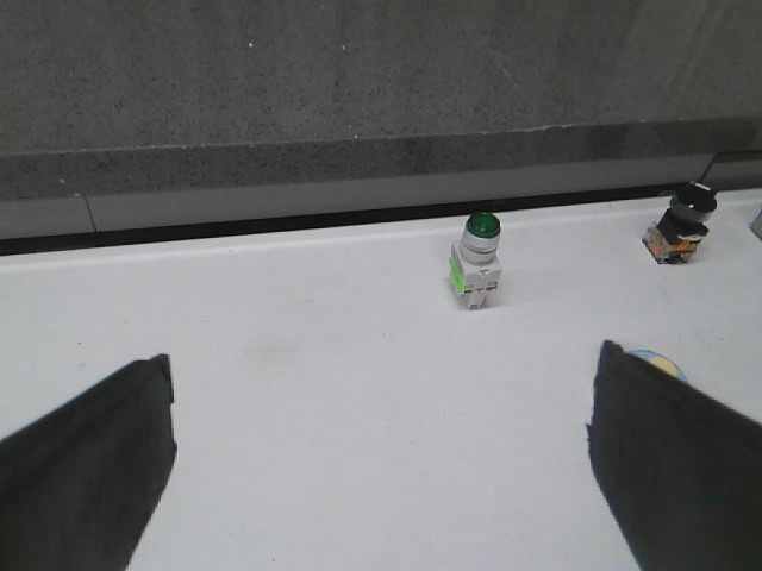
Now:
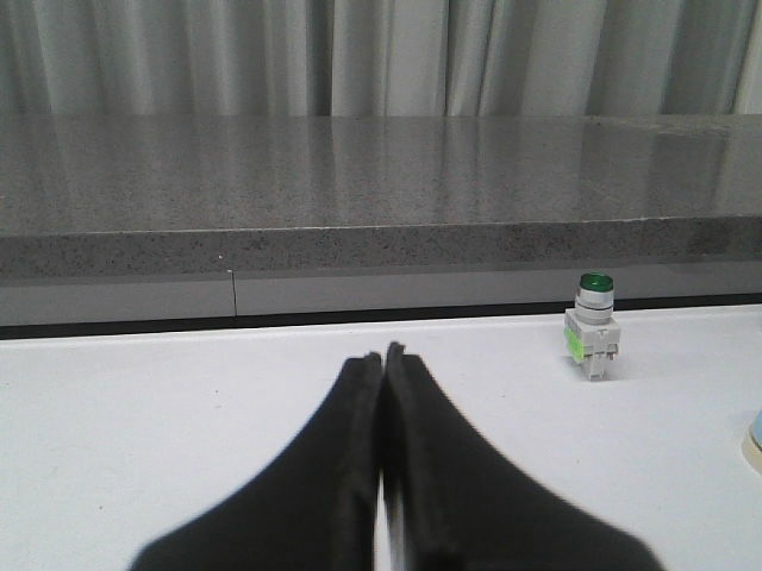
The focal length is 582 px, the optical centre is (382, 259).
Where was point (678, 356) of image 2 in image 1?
[556, 273]
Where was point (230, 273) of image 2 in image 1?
[78, 196]
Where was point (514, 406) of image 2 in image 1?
[393, 346]
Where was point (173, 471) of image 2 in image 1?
hidden
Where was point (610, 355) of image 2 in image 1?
[489, 289]
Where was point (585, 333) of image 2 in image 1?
[467, 274]
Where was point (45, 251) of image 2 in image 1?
out of view
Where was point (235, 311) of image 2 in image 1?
[94, 227]
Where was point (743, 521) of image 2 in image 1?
[580, 473]
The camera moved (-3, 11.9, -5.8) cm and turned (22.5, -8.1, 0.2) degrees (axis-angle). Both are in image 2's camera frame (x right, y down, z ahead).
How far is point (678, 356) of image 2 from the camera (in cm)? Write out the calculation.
In image 1: (556, 273)
Lens distortion: small
Corrected for the turn = (556, 273) rotated by (-22.5, 8.1, -0.2) degrees = (674, 524)
Parallax in y = 524 - 356 = 168 px
Pixels from centre = 524 - 259 = 265 px
Depth = (focal length * move down - pixels from centre * move ahead) / parallax = (582 * 11.9 - 265 * (-5.8)) / 168 = (6925.8 - (-1537)) / 168 = 8462.8 / 168 = 50.4 cm
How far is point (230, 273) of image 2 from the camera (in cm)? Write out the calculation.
In image 1: (78, 196)
Lens distortion: small
Corrected for the turn = (78, 196) rotated by (-22.5, 8.1, -0.2) degrees = (169, 427)
Parallax in y = 427 - 273 = 154 px
Pixels from centre = 427 - 259 = 168 px
Depth = (focal length * move down - pixels from centre * move ahead) / parallax = (582 * 11.9 - 168 * (-5.8)) / 154 = (6925.8 - (-974.4)) / 154 = 7900.2 / 154 = 51.3 cm
